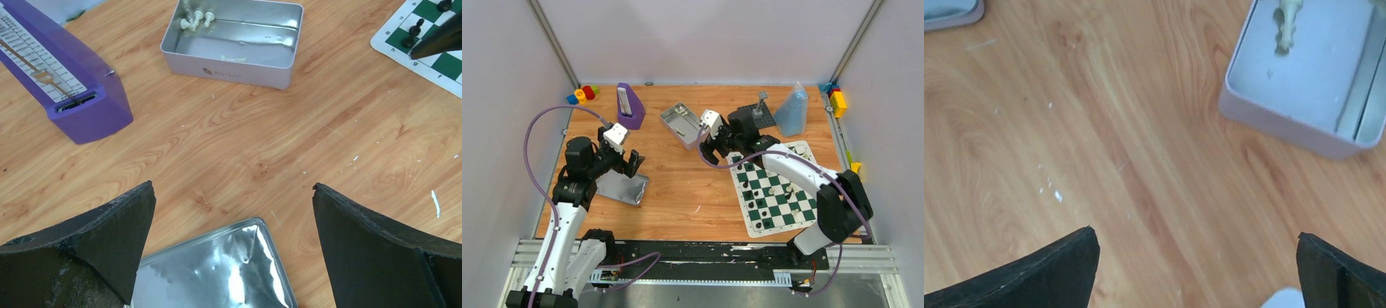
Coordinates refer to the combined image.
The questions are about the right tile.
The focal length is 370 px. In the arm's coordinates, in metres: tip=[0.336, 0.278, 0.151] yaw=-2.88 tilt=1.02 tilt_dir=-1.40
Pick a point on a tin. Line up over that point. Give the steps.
Tin: at (1331, 67)
Where the gripper would land: (1181, 241)
Error right in the image: about 0.124 m
Error up in the image: about 0.143 m
Image right, in the arm's axes = (cos(yaw), sin(yaw)) = (cos(-2.88), sin(-2.88)) = (-0.966, -0.259)
Image up, in the arm's axes = (-sin(yaw), cos(yaw)) = (0.259, -0.966)
Move = error right * image right + error up * image up = 0.124 * (-0.966, -0.259) + 0.143 * (0.259, -0.966) = (-0.083, -0.170) m
Target = tip + move = (0.336, 0.278) + (-0.083, -0.170) = (0.253, 0.108) m
Distance to move = sqrt((-0.083)^2 + (-0.170)^2) = 0.189 m
Lined up already (within 0.02 m)? 0.189 >= 0.02, so no
